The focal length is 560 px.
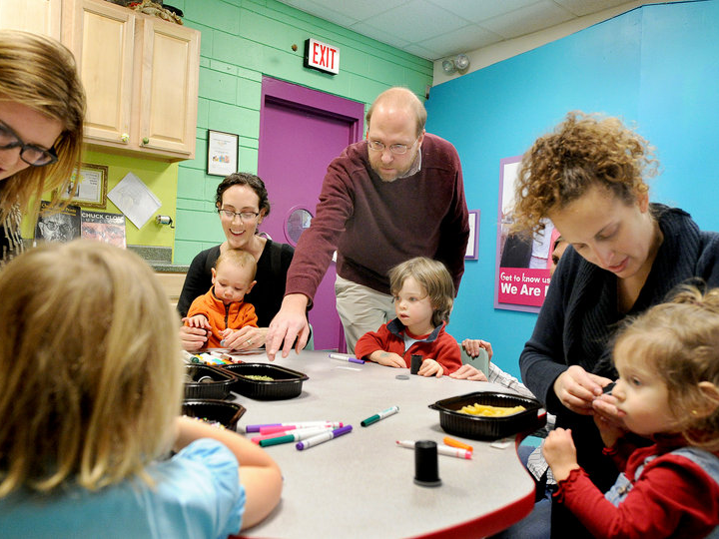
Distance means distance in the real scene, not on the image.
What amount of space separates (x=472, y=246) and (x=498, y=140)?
81cm

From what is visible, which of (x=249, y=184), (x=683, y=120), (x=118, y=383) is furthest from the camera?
(x=683, y=120)

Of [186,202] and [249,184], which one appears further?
[186,202]

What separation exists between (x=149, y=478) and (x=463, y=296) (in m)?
3.97

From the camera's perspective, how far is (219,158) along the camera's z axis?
12.4 ft

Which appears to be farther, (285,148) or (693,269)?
(285,148)

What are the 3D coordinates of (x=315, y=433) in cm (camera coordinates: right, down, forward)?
(-8, 29, 98)

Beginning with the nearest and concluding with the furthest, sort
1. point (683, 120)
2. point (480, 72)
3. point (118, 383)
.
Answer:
point (118, 383)
point (683, 120)
point (480, 72)

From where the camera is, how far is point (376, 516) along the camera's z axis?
687 millimetres

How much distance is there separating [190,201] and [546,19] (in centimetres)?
287

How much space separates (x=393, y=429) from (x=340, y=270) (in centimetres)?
143

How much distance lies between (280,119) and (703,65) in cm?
269

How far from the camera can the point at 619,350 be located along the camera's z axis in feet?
3.48

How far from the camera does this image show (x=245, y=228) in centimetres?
242

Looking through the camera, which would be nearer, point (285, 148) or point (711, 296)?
point (711, 296)

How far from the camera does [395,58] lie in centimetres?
478

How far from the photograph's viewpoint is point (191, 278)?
2470 mm

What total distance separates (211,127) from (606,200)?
3.10 m

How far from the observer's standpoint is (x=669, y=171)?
116 inches

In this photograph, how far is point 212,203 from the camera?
3.78 m

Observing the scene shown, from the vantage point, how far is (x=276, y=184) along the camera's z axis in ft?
13.6

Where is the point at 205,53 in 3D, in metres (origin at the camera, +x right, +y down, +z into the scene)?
(-1.02, -1.42, 3.68)

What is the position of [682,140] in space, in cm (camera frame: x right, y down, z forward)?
(166, -66, 289)
